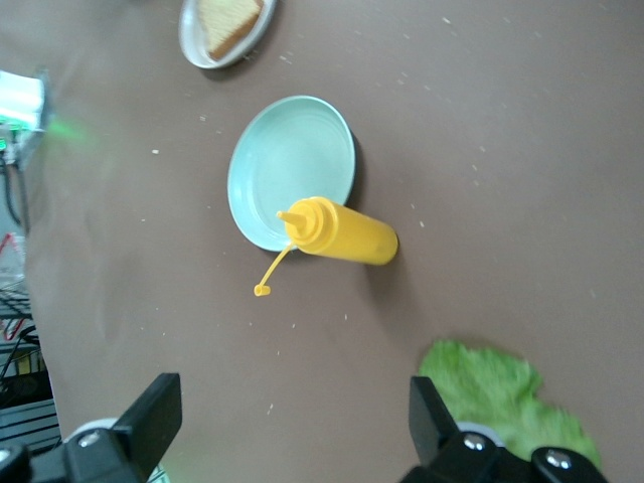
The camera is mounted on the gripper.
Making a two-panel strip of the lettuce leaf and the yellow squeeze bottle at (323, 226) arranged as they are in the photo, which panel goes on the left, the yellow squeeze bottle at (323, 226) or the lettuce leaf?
The yellow squeeze bottle.

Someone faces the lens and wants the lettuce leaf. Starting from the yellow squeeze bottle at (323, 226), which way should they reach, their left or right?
Left.

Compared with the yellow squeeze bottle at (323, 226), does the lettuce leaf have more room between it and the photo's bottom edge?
No.

